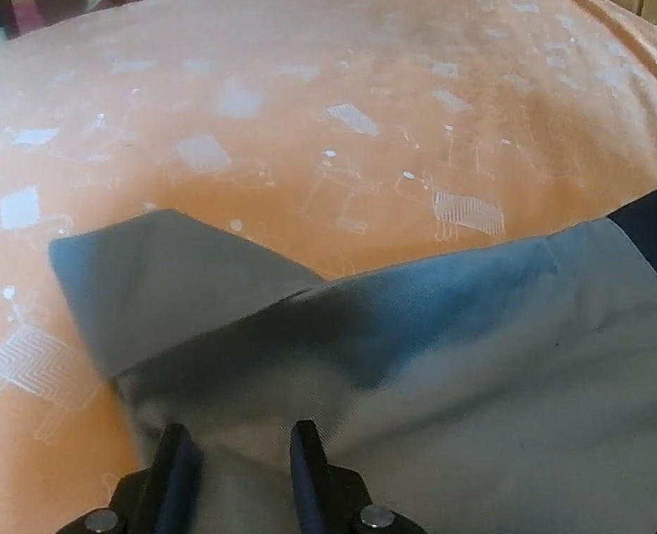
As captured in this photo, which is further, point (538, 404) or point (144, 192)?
point (144, 192)

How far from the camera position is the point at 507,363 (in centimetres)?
13.3

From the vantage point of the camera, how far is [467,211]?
190 mm

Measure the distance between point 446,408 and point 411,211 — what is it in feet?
0.30

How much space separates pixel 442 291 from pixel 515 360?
0.03 m

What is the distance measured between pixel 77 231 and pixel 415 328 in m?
0.13

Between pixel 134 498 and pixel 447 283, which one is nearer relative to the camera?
pixel 134 498

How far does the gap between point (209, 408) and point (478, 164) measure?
182 mm

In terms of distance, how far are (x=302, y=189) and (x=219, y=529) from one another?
136 mm

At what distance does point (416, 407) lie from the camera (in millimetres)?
118

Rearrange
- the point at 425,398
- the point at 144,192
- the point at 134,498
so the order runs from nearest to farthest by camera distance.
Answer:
the point at 134,498 < the point at 425,398 < the point at 144,192

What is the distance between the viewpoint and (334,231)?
0.547 ft

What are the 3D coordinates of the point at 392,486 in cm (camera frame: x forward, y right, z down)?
(10.1, 1.8, 5.5)

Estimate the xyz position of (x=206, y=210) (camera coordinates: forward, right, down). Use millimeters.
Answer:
(169, -48, -23)

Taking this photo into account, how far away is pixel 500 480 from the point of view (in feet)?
0.34

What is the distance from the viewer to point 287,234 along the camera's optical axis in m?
0.16

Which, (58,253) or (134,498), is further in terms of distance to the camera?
(58,253)

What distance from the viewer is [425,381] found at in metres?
0.12

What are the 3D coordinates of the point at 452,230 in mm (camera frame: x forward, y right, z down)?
(178, 52, -16)

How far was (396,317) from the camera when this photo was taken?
138 mm

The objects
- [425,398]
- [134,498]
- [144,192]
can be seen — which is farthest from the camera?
[144,192]

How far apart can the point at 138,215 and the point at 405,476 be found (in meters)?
0.14

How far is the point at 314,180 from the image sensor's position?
0.19 metres
